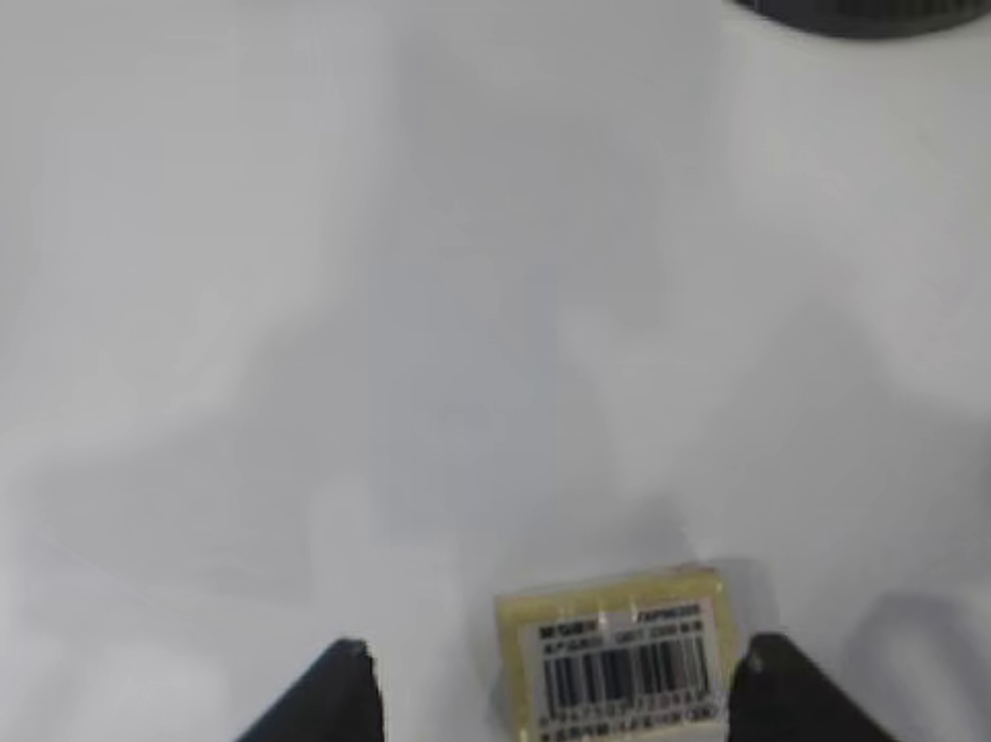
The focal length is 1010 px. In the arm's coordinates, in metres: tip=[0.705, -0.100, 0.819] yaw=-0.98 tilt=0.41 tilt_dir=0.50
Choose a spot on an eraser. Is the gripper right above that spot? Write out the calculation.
Eraser: pixel (619, 658)
Going straight down, the gripper lands at: (543, 635)
Error right in the image ~ 0.011 m
Error up in the image ~ -0.004 m
Image right, in the arm's axes = (cos(yaw), sin(yaw)) = (cos(-0.98), sin(-0.98)) = (0.557, -0.830)
Image up, in the arm's axes = (-sin(yaw), cos(yaw)) = (0.830, 0.557)
Move = error right * image right + error up * image up = 0.011 * (0.557, -0.830) + (-0.004) * (0.830, 0.557) = (0.003, -0.011) m
Goal = tip + move = (0.705, -0.100) + (0.003, -0.011) = (0.708, -0.111) m
Distance to move = sqrt(0.003**2 + (-0.011)**2) = 0.011 m
Lined up (within 0.02 m)? 0.011 < 0.02, so yes
